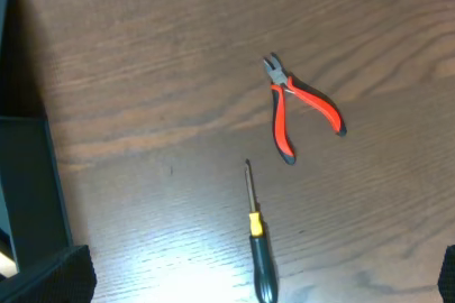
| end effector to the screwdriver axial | 20.9 centimetres. |
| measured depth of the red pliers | 36.5 centimetres. |
